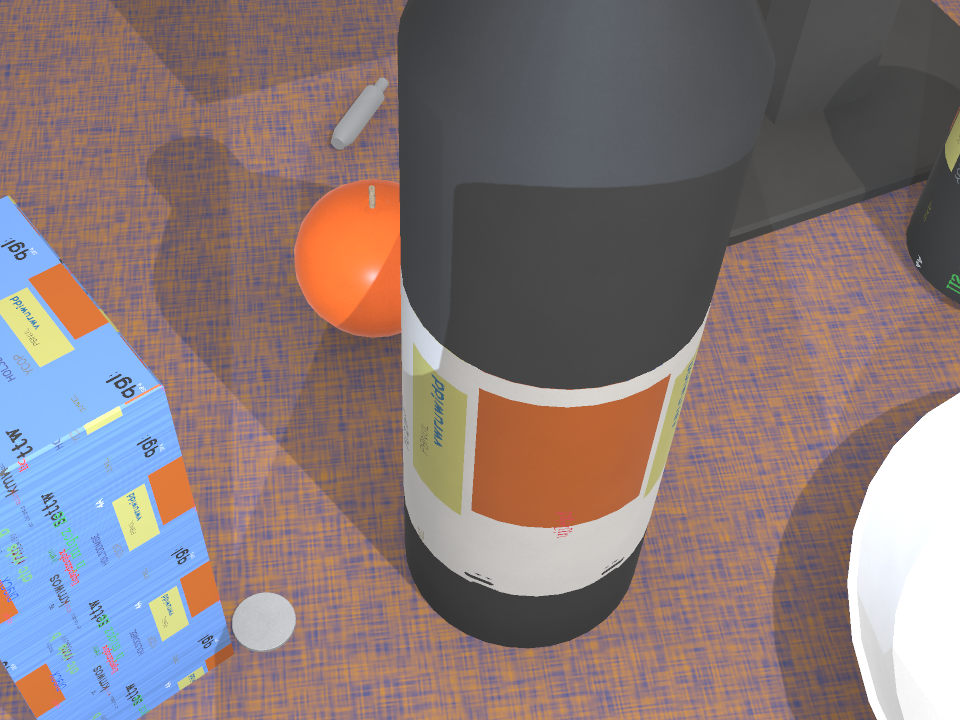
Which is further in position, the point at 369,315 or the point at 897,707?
the point at 369,315

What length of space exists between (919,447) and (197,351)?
0.947ft

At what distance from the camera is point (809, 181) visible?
0.590 meters

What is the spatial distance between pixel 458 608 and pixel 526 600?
1.22 inches

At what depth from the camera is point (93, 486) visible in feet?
1.074

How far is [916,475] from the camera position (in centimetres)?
46.5

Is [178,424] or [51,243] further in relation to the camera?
[51,243]

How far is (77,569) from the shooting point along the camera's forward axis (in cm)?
34.7

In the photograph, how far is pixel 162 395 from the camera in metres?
0.322

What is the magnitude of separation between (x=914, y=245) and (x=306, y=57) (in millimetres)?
313

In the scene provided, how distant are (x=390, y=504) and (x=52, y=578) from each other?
0.164 metres

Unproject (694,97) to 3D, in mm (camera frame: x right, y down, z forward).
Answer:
(45, -55, 266)

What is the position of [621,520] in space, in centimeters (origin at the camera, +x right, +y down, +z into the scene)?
(4.5, 5.1, 39.7)

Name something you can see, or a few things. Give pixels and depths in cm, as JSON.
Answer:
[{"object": "plug", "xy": [359, 114], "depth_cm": 60.6}]

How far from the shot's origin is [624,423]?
34.7 cm

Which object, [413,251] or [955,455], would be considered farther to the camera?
[955,455]

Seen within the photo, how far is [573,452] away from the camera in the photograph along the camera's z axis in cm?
35.2

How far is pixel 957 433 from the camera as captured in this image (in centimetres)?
47.4
